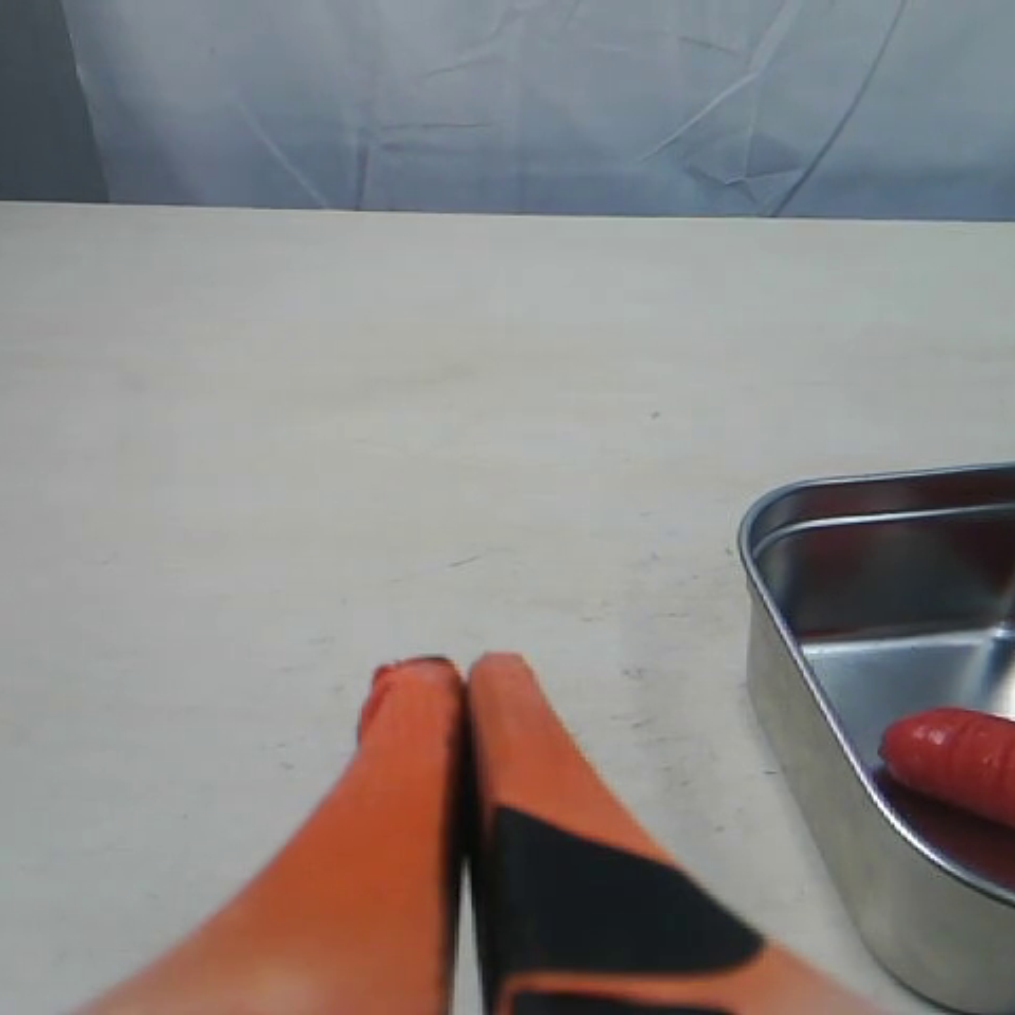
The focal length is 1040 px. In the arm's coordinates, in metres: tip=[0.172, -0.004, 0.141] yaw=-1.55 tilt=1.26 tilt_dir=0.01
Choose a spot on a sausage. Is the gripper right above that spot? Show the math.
Sausage: at (1001, 770)
Going straight down, the gripper lands: below the picture
Gap right in the picture ≈ 0.154 m
Gap up in the picture ≈ 0.100 m
Picture right, in the arm's axes = (cos(yaw), sin(yaw)) = (cos(-1.55), sin(-1.55)) = (0.021, -1.000)
Picture up, in the arm's axes = (-sin(yaw), cos(yaw)) = (1.000, 0.021)
Move = gap right × picture right + gap up × picture up = 0.154 × (0.021, -1.000) + 0.100 × (1.000, 0.021) = (0.103, -0.152) m
Target = tip + move = (0.172, -0.004) + (0.103, -0.152) = (0.275, -0.156) m
Distance to move = √(0.103² + (-0.152)²) = 0.184 m
Lined up (within 0.02 m)? 0.184 ≥ 0.02, so no
